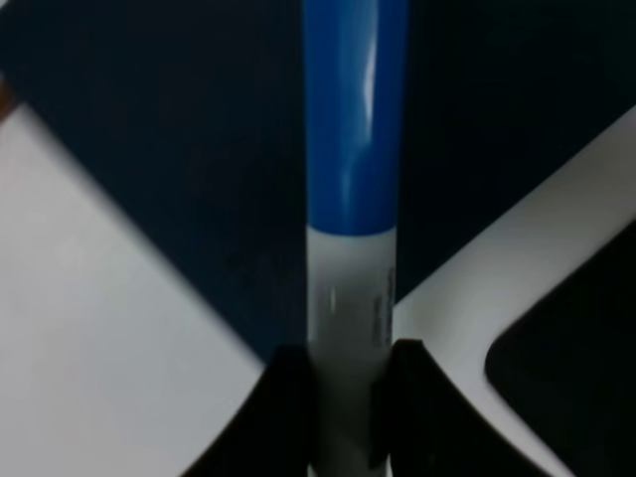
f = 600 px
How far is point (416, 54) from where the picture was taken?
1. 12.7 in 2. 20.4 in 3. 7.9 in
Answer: 3
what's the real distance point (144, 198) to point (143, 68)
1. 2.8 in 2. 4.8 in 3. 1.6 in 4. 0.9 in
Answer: 3
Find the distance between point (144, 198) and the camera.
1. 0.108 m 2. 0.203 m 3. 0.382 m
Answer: 2
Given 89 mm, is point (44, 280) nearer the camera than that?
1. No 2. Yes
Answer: 1
